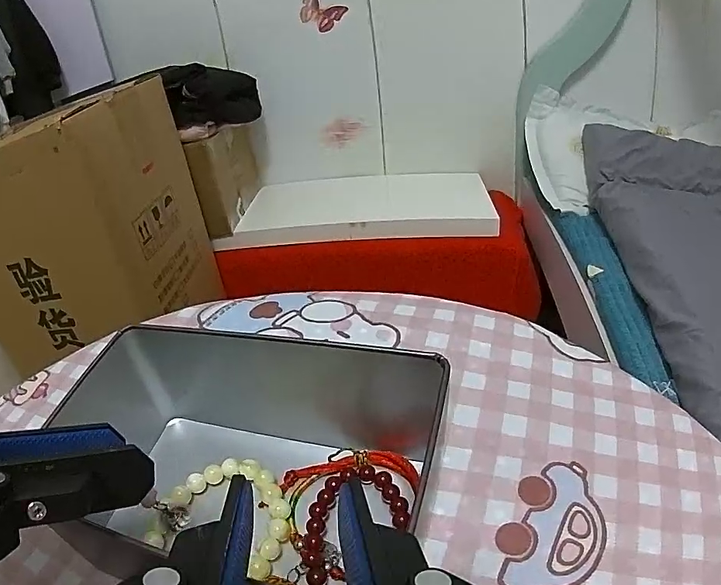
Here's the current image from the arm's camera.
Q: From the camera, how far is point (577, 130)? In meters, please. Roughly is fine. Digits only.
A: 1.09
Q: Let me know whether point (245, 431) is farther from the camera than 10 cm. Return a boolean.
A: true
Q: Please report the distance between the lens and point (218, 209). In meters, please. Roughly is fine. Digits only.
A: 1.09
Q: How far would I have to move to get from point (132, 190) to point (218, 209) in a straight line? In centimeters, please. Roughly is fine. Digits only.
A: 35
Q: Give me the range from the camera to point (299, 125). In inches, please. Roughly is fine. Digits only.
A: 51
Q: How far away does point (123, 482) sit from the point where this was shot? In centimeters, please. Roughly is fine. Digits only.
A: 11
